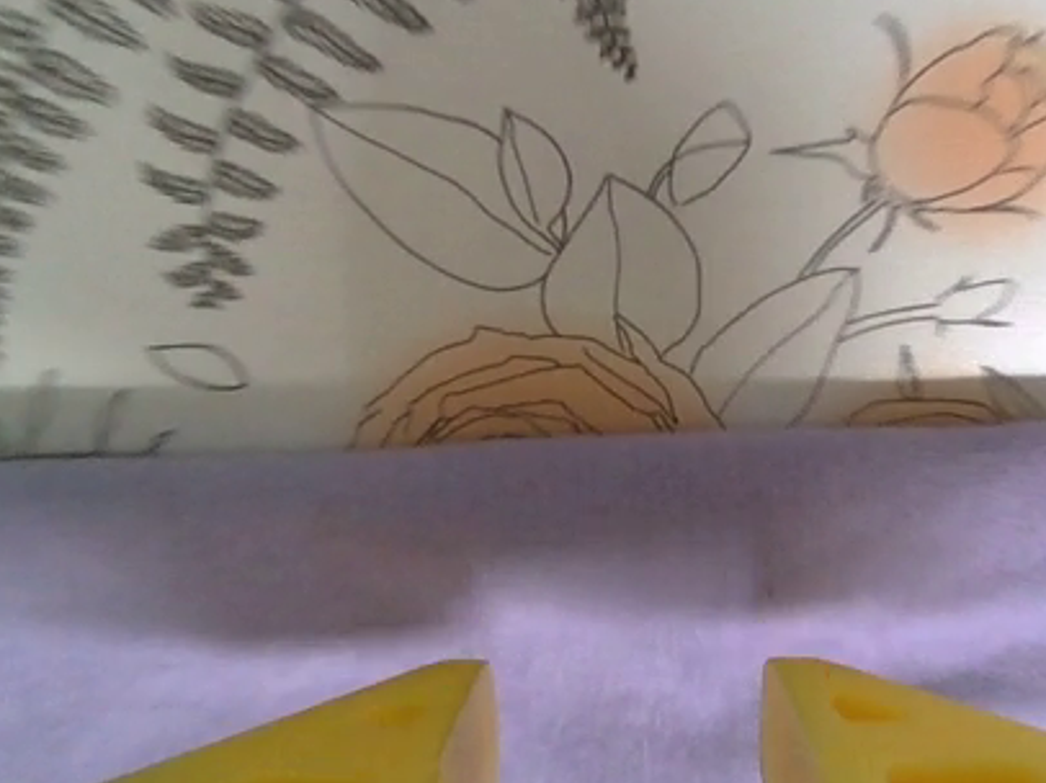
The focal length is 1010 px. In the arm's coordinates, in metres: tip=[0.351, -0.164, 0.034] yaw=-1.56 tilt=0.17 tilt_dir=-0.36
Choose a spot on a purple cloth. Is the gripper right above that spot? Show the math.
Purple cloth: at (629, 596)
Spot straight below the gripper: (623, 639)
Gap right in the image ≈ 0.001 m
Gap up in the image ≈ 0.005 m
Image right, in the arm's axes = (cos(yaw), sin(yaw)) = (cos(-1.56), sin(-1.56)) = (0.011, -1.000)
Image up, in the arm's axes = (-sin(yaw), cos(yaw)) = (1.000, 0.011)
Move = gap right · image right + gap up · image up = 0.001 · (0.011, -1.000) + 0.005 · (1.000, 0.011) = (0.005, -0.001) m
New position = tip + move = (0.351, -0.164) + (0.005, -0.001) = (0.356, -0.165) m
Distance to move = √(0.005² + (-0.001)²) = 0.005 m
Lined up (within 0.02 m)? 0.005 < 0.02, so yes
